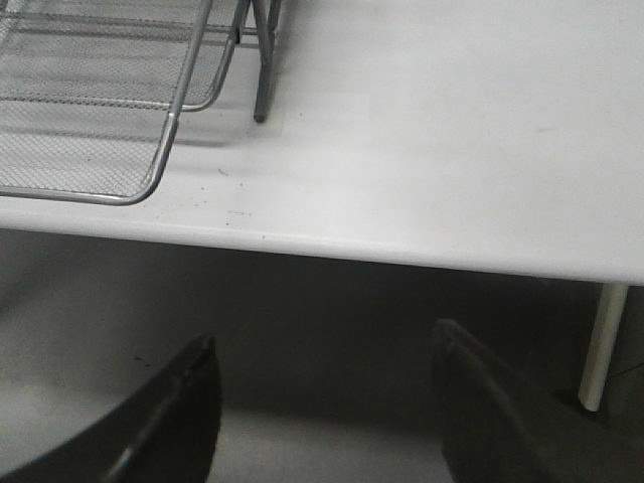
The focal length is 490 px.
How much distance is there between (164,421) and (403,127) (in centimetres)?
38.6

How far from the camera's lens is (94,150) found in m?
0.44

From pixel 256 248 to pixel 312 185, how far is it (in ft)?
0.23

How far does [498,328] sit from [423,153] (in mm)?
736

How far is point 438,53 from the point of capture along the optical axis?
1.535 ft

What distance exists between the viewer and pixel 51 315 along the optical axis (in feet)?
3.79

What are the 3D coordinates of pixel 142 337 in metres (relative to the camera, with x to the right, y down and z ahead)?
(-0.393, 0.240, 1.110)

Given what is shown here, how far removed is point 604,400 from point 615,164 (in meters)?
0.68

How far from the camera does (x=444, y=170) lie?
41.1 cm

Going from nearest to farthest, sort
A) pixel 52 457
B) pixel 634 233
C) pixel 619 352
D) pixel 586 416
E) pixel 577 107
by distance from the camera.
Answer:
pixel 52 457 → pixel 634 233 → pixel 577 107 → pixel 619 352 → pixel 586 416

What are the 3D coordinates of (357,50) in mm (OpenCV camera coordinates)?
(37, -171, 475)

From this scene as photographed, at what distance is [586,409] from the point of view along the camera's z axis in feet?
3.04

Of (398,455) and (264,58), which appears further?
(398,455)

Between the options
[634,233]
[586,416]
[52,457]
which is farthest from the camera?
[586,416]

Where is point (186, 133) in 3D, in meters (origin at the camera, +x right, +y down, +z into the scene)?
(-0.117, -0.086, 0.441)

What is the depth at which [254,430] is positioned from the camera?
1.01 metres

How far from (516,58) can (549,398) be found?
44.7 centimetres

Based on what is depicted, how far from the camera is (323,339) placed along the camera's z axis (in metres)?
1.07

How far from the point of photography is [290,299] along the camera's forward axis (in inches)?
43.55

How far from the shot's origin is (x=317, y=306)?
1.09 m

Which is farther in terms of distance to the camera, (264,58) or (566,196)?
(264,58)

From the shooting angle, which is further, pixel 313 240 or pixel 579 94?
pixel 579 94

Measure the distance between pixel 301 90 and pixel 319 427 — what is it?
2.479 feet
